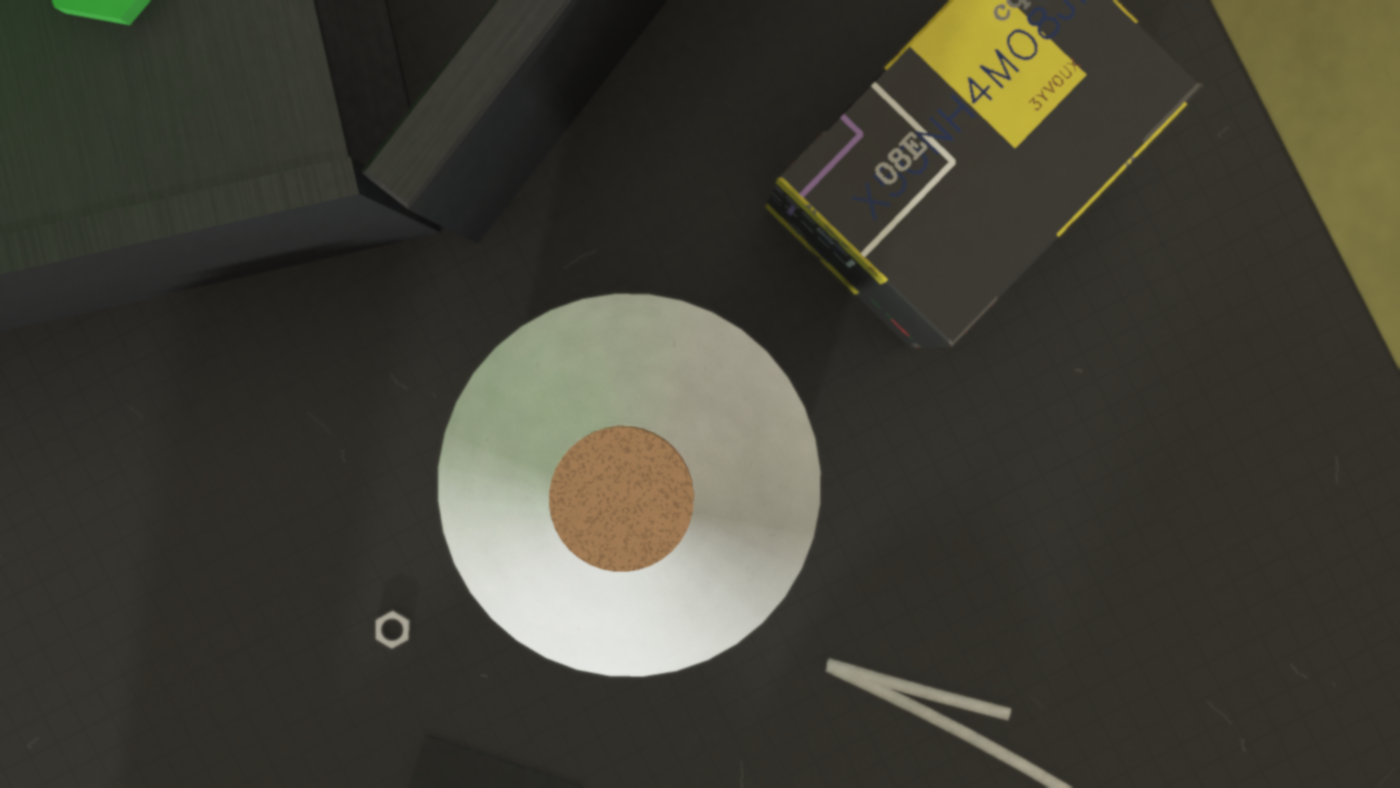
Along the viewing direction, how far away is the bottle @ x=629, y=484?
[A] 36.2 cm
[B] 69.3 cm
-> [B] 69.3 cm
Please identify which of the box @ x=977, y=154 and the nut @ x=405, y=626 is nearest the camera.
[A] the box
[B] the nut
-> [A] the box
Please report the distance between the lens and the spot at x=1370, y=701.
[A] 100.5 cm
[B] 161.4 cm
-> [A] 100.5 cm
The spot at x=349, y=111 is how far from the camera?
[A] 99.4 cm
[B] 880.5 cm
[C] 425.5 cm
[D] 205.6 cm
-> [A] 99.4 cm
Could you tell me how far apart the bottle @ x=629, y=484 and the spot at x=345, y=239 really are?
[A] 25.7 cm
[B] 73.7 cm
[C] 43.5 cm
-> [A] 25.7 cm
